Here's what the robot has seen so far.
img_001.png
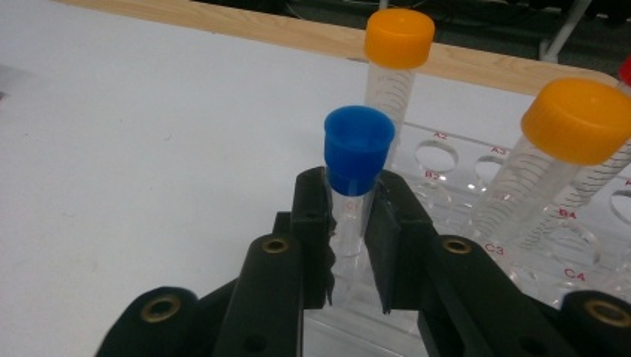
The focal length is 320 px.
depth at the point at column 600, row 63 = 1387 millimeters
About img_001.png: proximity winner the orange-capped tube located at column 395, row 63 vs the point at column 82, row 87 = the orange-capped tube located at column 395, row 63
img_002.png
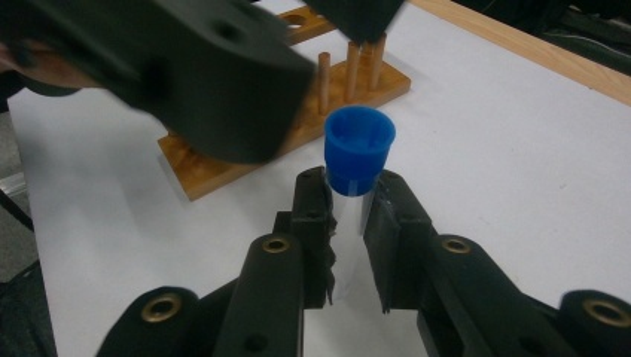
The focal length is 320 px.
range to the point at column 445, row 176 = 266 millimeters
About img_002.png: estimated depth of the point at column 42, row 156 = 284 millimeters
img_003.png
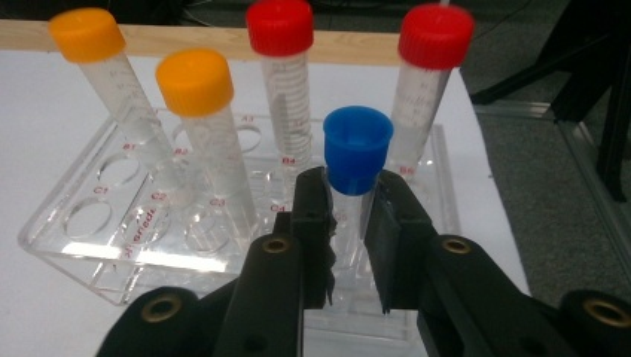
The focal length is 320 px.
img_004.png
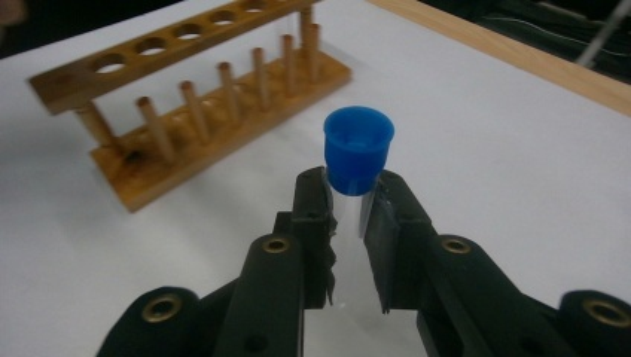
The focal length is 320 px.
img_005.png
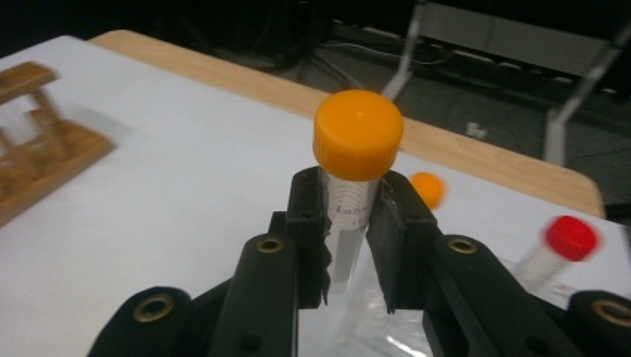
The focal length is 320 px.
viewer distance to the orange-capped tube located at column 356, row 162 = 60 millimeters
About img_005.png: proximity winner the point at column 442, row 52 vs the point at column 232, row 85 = the point at column 232, row 85
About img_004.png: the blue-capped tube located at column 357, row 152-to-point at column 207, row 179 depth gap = 195 millimeters
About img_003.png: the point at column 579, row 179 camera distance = 991 millimeters
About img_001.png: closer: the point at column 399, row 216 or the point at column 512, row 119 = the point at column 399, row 216
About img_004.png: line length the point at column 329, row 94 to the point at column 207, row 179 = 148 millimeters
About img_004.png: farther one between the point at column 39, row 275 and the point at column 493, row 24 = the point at column 493, row 24
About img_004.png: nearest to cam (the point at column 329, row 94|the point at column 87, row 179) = the point at column 87, row 179
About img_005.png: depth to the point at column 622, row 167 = 1321 millimeters
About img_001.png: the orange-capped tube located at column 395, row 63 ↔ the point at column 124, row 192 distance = 188 millimeters
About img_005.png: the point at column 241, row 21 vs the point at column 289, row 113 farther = the point at column 241, row 21
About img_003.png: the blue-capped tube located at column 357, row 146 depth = 63 millimeters
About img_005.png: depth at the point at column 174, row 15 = 1442 millimeters
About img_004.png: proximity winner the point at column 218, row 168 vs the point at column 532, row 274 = the point at column 532, row 274
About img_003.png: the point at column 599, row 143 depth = 1068 millimeters
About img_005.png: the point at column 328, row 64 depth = 1787 millimeters
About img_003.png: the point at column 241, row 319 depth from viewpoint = 50 millimeters
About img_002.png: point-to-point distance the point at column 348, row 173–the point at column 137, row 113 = 318 millimeters
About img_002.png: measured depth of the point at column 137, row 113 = 320 millimeters
